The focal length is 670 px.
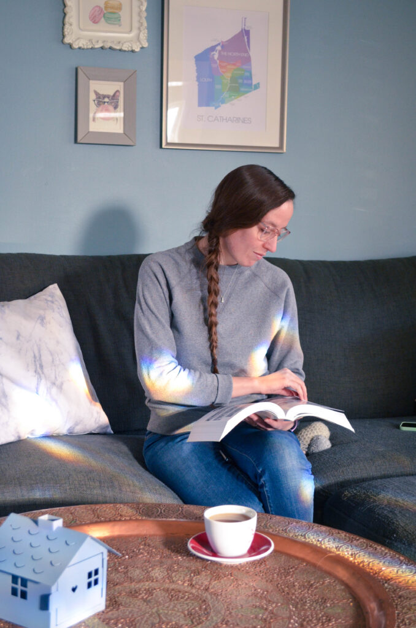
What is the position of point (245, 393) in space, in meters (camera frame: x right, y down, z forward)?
(0.09, 0.20, 1.68)

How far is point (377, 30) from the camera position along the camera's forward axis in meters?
2.57

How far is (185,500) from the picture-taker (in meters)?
1.55

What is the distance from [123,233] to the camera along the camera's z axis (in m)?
2.38

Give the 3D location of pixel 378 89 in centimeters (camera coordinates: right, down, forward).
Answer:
(66, -86, 260)

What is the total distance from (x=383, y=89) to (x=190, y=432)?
1722 millimetres

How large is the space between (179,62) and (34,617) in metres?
2.02

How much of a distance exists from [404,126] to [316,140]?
0.37m

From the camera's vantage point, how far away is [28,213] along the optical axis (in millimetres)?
2281

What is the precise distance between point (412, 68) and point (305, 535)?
2.15 metres

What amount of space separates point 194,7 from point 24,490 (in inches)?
69.5

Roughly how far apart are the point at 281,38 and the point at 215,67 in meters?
0.27

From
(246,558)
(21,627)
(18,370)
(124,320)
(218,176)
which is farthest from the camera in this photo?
(218,176)

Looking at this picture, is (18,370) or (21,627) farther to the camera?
(18,370)

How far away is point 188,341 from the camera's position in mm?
1729

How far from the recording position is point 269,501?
4.84 ft

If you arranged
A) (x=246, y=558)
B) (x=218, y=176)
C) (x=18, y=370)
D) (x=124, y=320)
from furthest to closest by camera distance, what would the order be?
(x=218, y=176) → (x=124, y=320) → (x=18, y=370) → (x=246, y=558)

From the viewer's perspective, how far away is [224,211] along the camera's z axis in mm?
1750

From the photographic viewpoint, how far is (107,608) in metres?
0.81

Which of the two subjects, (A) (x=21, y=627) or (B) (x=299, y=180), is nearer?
(A) (x=21, y=627)

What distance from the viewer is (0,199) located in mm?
2252

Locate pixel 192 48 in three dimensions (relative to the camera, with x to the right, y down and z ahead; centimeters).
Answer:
(-5, -94, 238)

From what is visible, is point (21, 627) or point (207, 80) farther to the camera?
point (207, 80)
